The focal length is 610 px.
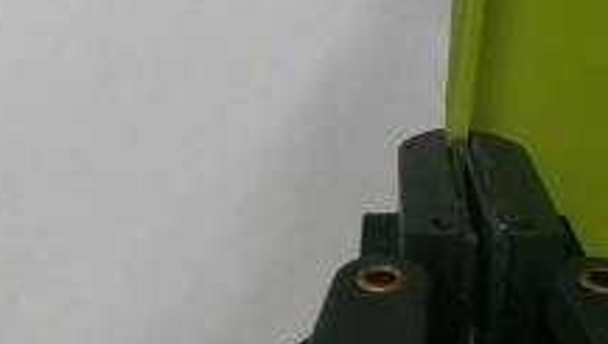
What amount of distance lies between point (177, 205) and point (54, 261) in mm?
55

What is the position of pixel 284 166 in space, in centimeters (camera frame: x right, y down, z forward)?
(-0.7, -0.2, 24.8)

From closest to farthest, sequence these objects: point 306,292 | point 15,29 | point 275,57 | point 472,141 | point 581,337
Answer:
point 581,337 → point 472,141 → point 306,292 → point 275,57 → point 15,29

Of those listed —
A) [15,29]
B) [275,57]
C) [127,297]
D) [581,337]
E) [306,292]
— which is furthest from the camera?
[15,29]

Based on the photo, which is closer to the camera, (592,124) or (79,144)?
(592,124)

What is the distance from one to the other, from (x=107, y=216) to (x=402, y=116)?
12.9 cm

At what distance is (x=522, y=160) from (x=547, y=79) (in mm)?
31

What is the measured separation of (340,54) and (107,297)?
13.6 cm

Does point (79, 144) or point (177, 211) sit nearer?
point (177, 211)

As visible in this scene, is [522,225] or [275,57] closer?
[522,225]

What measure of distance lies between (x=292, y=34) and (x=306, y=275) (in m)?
0.118

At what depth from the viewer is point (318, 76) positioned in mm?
265

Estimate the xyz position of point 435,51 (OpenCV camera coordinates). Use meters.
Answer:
(0.056, -0.051, 0.250)

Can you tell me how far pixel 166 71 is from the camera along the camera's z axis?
29.7cm

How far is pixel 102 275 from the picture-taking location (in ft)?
0.826

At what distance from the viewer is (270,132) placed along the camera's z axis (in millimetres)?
258

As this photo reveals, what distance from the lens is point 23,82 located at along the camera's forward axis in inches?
12.86

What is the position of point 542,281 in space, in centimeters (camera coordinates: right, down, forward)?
(2.9, 1.3, 7.1)

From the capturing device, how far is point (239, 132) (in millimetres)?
264

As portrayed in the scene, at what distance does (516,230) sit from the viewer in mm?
70

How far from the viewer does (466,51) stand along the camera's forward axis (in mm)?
95

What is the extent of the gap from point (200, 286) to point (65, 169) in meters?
0.096

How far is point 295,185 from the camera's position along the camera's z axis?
0.241m
